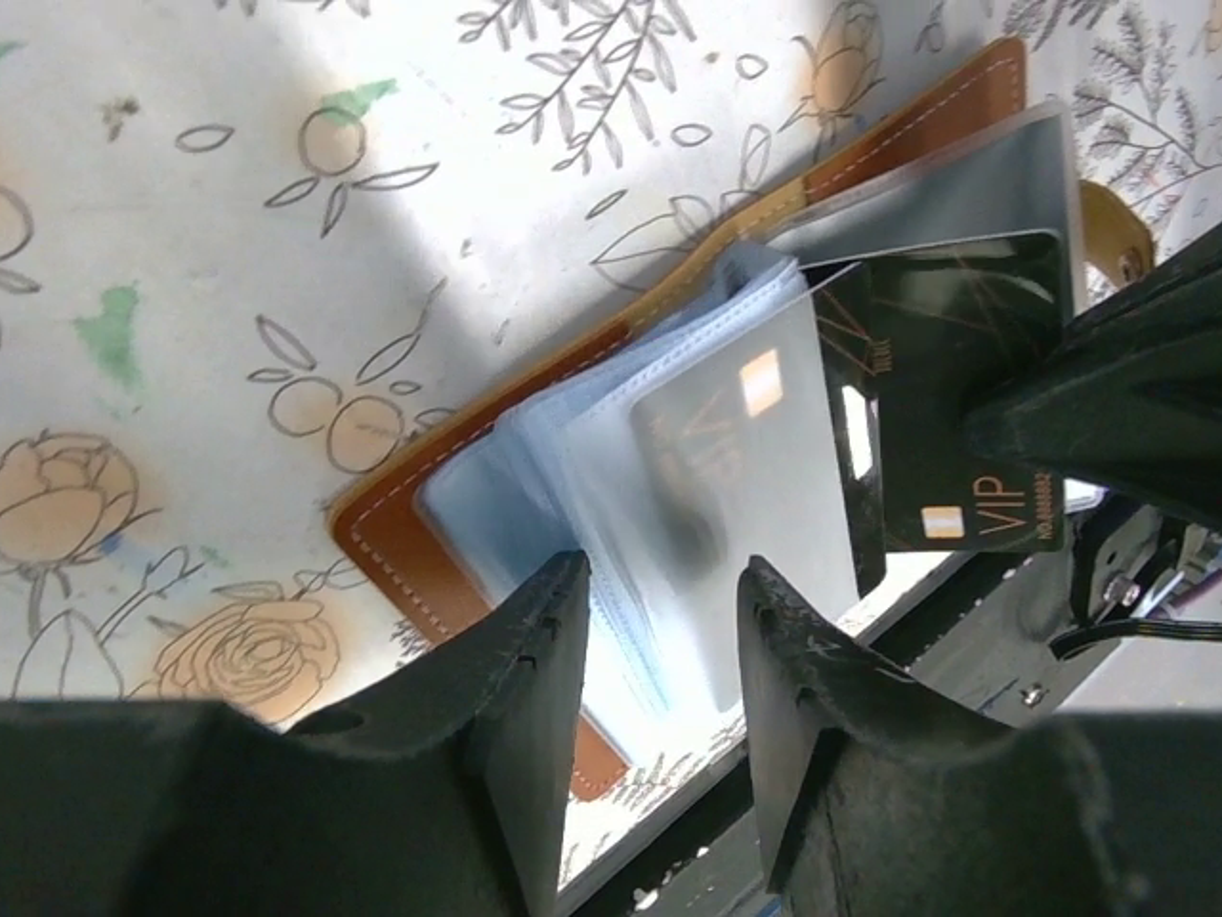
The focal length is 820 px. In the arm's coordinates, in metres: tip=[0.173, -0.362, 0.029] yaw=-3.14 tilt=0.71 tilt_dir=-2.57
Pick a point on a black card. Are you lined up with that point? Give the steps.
Black card: at (944, 316)
Going straight down, the gripper lands at: (645, 560)
Gap right in the picture ≈ 0.059 m
Gap up in the picture ≈ 0.040 m
Picture right, in the arm's axes = (cos(yaw), sin(yaw)) = (cos(-3.14), sin(-3.14)) = (-1.000, -0.002)
Picture up, in the arm's axes = (-sin(yaw), cos(yaw)) = (0.002, -1.000)
Move = gap right × picture right + gap up × picture up = 0.059 × (-1.000, -0.002) + 0.040 × (0.002, -1.000) = (-0.059, -0.040) m
Goal = tip + move = (0.173, -0.362) + (-0.059, -0.040) = (0.114, -0.402) m
Distance to move = √((-0.059)² + (-0.040)²) = 0.071 m
Lined up (within 0.02 m)? 0.071 ≥ 0.02, so no
